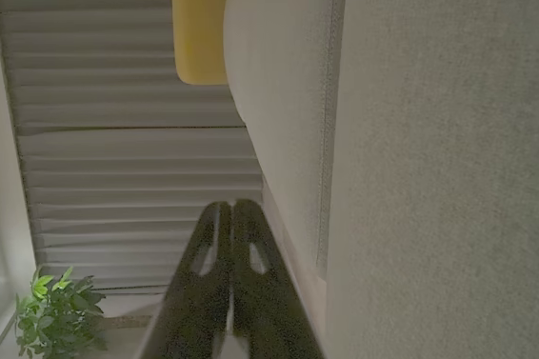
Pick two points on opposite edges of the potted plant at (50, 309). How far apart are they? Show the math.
True size ≈ 65.9 cm
Opposite edges: (32, 286), (83, 352)
Size in the image = √((83 - 32)² + (352 - 286)²) = 83 px
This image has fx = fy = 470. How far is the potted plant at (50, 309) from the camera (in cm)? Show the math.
Distance from the camera = focal length · true size / size in the image = 470 · 65.9 / 83 = 373.2 cm
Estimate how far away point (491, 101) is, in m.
0.19
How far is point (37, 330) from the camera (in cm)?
348.7
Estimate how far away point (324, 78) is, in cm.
63.1
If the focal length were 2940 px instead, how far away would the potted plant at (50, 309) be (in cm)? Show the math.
Distance from the camera = focal length · true size / size in the image = 2940 · 65.9 / 83 = 2334.3 cm
